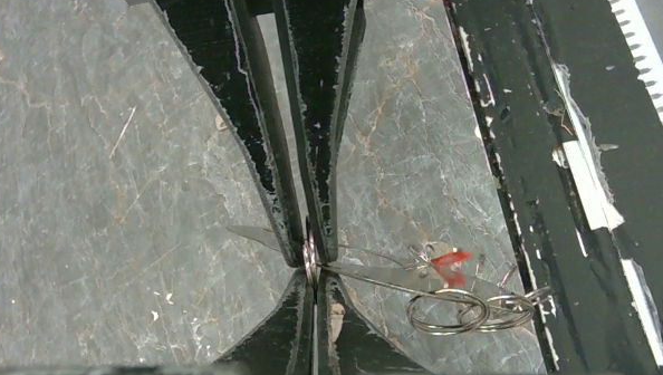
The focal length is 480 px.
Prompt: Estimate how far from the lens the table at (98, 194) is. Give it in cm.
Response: 56.3 cm

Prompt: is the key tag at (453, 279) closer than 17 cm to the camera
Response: No

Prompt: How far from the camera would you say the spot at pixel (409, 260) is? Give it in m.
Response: 0.392 m

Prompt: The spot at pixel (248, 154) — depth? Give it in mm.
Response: 112 mm

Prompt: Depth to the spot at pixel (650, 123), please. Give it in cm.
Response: 34.9 cm

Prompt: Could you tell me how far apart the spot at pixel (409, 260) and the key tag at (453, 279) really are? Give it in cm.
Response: 3.9 cm

